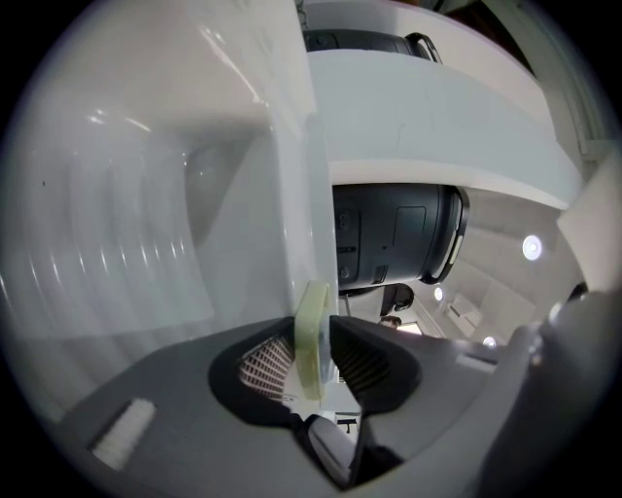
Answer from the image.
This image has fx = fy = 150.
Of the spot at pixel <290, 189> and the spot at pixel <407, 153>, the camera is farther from the spot at pixel <407, 153>.
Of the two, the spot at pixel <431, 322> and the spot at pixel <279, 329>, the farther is the spot at pixel <431, 322>.
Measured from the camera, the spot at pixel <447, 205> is 0.425 m away.
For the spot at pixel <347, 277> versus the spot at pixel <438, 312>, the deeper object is the spot at pixel <438, 312>.
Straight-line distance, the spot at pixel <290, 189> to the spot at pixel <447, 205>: 0.627 m.
